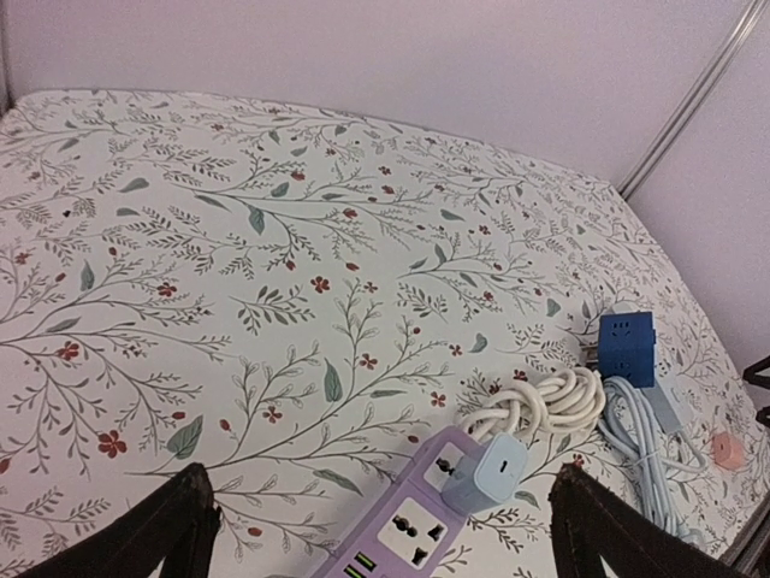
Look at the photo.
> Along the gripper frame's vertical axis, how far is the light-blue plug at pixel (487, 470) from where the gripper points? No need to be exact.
For the arm to point straight at the light-blue plug at pixel (487, 470), its up/down shift in the tool frame is 9 cm down.
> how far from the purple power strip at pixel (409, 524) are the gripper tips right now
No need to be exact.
15 cm away.
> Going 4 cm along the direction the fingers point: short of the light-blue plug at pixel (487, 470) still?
yes
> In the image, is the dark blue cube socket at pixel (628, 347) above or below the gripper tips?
In the image, the dark blue cube socket at pixel (628, 347) is above the gripper tips.
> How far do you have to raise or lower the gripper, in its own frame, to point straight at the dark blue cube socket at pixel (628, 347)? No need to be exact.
It's 11 cm down in the gripper's frame.
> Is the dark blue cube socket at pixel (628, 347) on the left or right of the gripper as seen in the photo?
I'm going with right.
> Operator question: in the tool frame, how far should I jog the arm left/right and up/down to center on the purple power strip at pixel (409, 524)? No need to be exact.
It's 2 cm right and 13 cm down in the gripper's frame.
